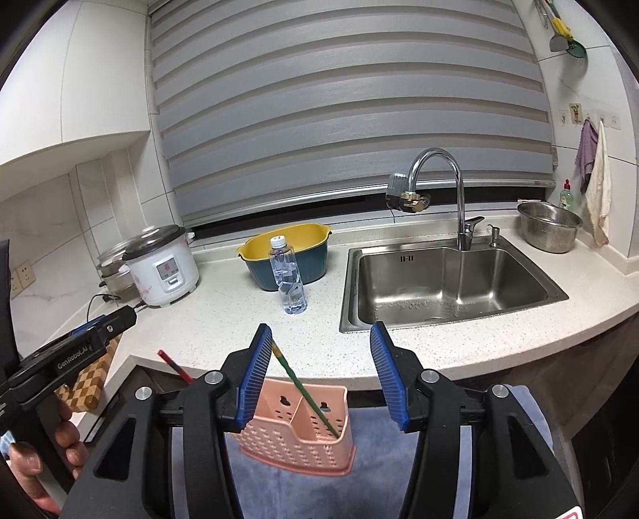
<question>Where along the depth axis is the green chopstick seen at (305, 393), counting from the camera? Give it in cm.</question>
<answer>28.3 centimeters</answer>
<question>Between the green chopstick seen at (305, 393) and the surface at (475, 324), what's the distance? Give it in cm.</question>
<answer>35.2 centimeters</answer>
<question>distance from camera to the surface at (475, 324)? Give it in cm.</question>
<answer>41.1 centimeters</answer>
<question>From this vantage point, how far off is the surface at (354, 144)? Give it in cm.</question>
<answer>77.9 centimeters</answer>
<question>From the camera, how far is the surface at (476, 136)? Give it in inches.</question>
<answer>26.8 inches</answer>
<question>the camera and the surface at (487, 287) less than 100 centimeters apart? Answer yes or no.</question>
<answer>yes</answer>
